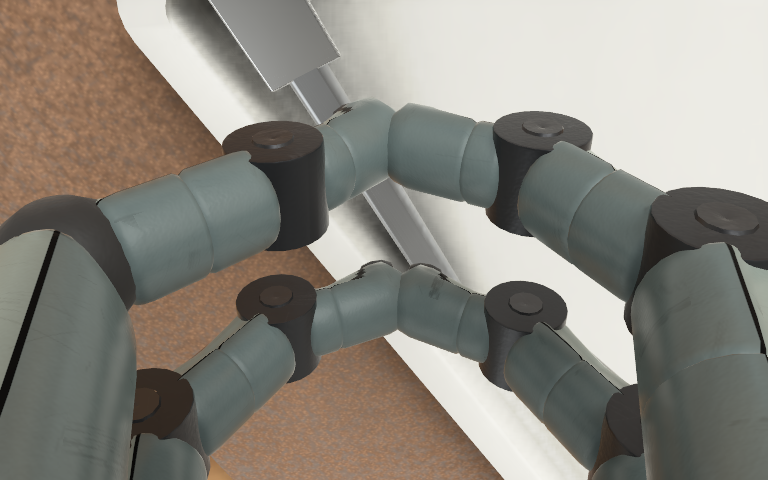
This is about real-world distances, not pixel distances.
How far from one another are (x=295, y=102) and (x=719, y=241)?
0.670 feet

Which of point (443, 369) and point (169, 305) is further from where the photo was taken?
point (169, 305)

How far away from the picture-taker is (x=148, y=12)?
20.8 cm

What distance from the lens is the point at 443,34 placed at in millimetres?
238

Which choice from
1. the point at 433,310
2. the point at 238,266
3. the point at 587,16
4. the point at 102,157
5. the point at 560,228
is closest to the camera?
the point at 560,228

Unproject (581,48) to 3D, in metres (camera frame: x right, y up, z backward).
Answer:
(0.074, 0.072, -0.238)

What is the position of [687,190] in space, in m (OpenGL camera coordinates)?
(0.040, 0.007, -0.085)

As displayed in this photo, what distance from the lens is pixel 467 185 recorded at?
10.7 centimetres

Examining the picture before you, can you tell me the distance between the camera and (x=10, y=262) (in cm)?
7.0

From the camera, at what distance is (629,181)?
87 millimetres

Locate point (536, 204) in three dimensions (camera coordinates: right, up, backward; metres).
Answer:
(0.023, 0.005, -0.096)

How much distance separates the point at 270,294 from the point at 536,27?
16.1cm

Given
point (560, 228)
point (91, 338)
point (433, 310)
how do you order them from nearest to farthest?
1. point (91, 338)
2. point (560, 228)
3. point (433, 310)

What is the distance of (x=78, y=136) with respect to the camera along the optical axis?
276 mm

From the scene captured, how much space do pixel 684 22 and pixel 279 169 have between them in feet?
0.65

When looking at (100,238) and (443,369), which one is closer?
(100,238)

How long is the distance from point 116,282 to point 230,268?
0.23m

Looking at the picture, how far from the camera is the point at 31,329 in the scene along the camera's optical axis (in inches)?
2.41

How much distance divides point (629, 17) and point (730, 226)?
0.18 m

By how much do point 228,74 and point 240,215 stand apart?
0.492ft

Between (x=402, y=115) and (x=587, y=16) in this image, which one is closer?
(x=402, y=115)

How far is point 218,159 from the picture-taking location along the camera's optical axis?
0.09m

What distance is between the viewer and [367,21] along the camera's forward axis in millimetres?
237
